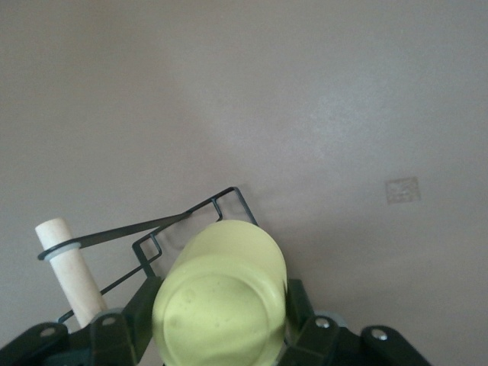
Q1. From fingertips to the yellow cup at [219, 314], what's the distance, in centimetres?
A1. 4.2 centimetres.

